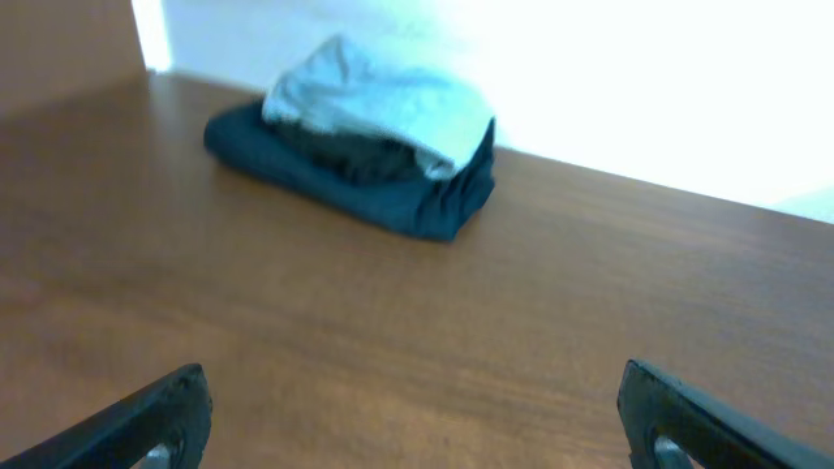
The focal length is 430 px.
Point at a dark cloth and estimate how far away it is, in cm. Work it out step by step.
Location: (369, 160)
Edge pixels: (289, 147), (422, 170)
Size in the image = sqrt((422 - 289)**2 + (170 - 147)**2) = 135 px
Actual size ~ 13.0 cm
Depth = focal length * actual size / size in the image = 430 * 13.0 / 135 = 41.4 cm
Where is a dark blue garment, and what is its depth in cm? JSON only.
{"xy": [421, 207], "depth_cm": 38.2}
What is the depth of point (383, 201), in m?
0.38
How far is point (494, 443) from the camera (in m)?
0.24
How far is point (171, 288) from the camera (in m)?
0.30
